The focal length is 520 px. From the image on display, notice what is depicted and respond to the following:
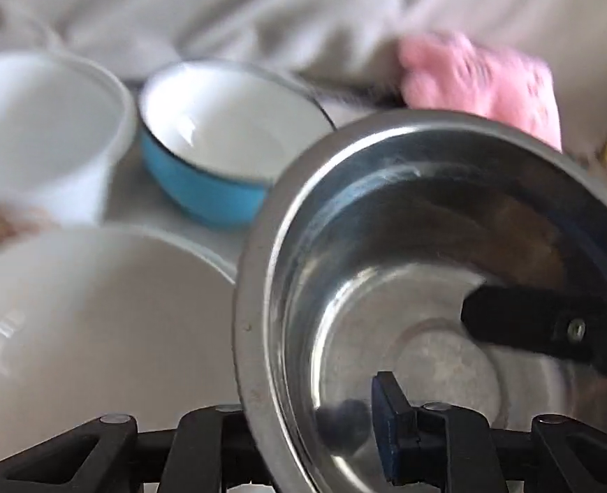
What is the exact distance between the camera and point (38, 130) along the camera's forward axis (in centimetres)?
33.4

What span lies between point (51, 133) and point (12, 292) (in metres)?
0.149

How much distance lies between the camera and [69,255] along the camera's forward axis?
0.264 m

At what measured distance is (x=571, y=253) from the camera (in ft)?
0.521

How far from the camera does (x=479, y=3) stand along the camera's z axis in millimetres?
564

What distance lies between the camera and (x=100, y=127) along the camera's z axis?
316 millimetres

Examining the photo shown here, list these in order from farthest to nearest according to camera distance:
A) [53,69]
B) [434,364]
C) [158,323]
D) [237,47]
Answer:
[237,47]
[53,69]
[158,323]
[434,364]

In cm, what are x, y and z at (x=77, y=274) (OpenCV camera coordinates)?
(-12.4, 1.5, 26.8)

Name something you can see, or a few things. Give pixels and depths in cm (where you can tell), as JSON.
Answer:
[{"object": "steel bowl", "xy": [443, 286]}, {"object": "large white bowl", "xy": [79, 342], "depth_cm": 26.3}, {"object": "blue bowl", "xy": [219, 153], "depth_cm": 39.5}, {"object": "white cup-like bowl", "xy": [17, 146], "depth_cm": 33.2}]

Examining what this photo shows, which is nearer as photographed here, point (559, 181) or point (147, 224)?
point (559, 181)

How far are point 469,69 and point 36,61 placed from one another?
0.443 m

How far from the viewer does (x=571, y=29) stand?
0.627 metres

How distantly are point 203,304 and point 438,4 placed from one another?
1.520ft

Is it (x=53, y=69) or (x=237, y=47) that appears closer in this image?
(x=53, y=69)

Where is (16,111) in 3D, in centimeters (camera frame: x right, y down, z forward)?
(-20.1, -9.5, 31.9)

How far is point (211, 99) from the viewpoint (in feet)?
1.241

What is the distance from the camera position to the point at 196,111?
0.372m

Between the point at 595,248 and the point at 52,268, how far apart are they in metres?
0.254
